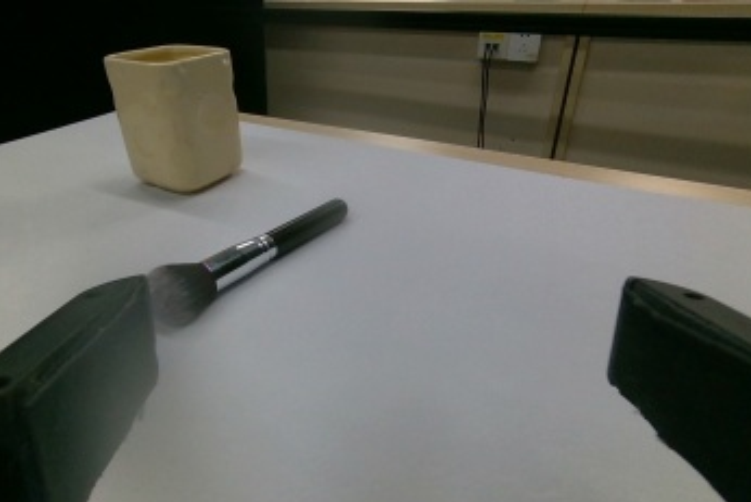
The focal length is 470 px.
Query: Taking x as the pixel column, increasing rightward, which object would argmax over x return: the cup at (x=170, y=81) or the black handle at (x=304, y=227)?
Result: The black handle
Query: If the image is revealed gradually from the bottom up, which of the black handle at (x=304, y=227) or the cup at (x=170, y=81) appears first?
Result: The black handle
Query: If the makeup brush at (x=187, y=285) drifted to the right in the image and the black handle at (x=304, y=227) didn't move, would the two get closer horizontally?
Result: Yes
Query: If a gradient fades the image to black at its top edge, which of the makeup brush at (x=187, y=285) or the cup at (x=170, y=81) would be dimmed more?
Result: The cup
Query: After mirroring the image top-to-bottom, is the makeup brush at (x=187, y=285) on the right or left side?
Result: Left
